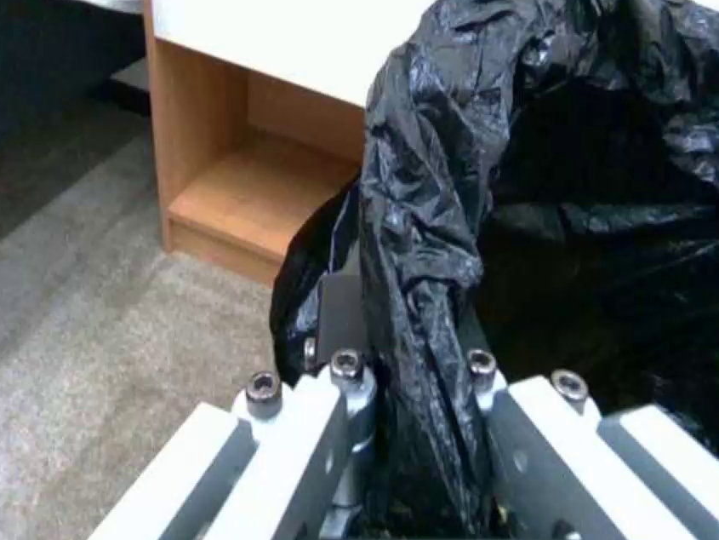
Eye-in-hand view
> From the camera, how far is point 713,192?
about 6.2 inches
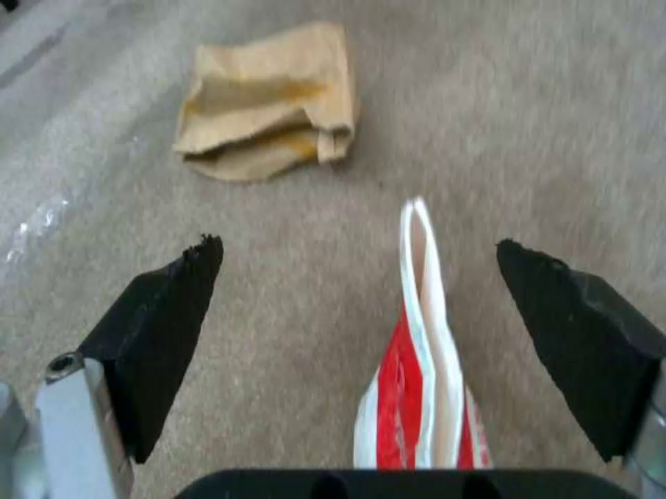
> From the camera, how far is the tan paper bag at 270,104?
about 11.3 inches
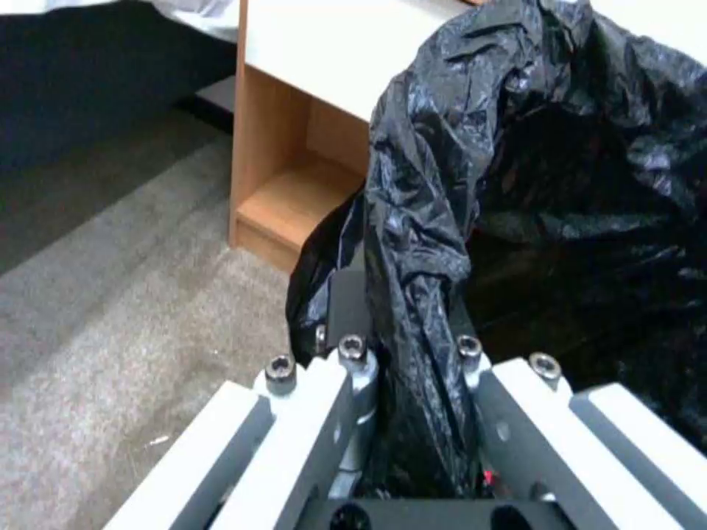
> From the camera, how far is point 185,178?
about 31.9 inches
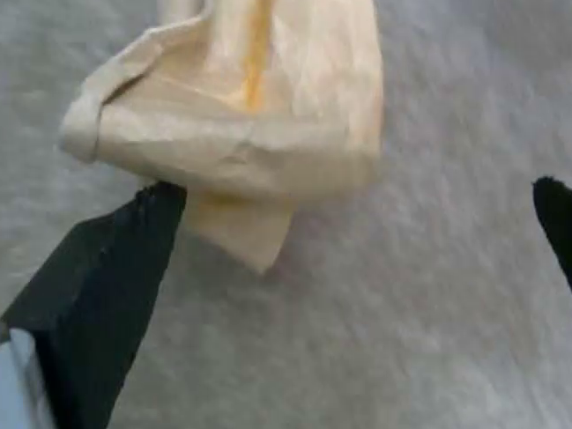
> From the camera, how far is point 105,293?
about 3.5 inches
